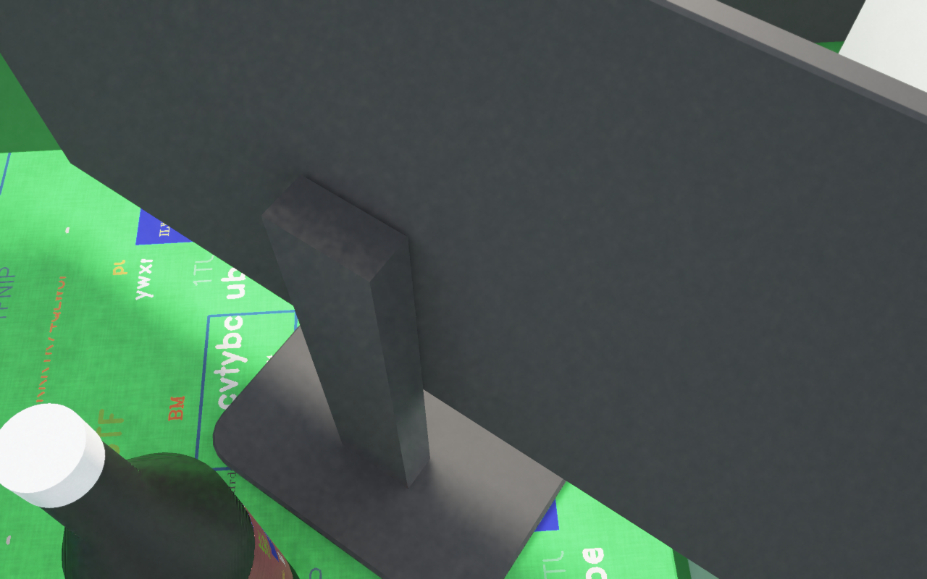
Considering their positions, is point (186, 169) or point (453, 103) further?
point (186, 169)

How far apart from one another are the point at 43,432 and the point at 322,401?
1.054ft

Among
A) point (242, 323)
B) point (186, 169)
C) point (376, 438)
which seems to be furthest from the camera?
point (242, 323)

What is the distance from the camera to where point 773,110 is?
19.1 centimetres

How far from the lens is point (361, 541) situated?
55.1 centimetres

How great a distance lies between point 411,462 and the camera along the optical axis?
1.771 ft

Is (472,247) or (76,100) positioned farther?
(76,100)

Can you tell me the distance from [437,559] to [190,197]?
26.8 cm

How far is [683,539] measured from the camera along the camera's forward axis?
0.420 m

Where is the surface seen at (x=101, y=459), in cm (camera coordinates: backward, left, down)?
(-29.1, 12.2, 5.7)

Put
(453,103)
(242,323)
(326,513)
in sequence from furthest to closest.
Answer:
(242,323) → (326,513) → (453,103)

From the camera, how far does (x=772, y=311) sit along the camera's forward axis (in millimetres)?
245

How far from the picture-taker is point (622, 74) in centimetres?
21.0

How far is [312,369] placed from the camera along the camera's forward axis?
0.611m

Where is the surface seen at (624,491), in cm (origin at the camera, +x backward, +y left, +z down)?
(-41.7, -7.8, 9.7)

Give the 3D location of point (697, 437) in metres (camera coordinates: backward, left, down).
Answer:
(-0.330, -0.089, 0.056)

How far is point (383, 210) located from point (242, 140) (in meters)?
0.077

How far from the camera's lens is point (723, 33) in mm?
183

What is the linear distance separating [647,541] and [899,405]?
1.129 ft

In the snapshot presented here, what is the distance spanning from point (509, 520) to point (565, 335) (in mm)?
262

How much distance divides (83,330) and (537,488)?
35.0 cm

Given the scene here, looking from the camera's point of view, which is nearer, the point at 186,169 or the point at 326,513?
the point at 186,169

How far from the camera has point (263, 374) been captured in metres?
0.609
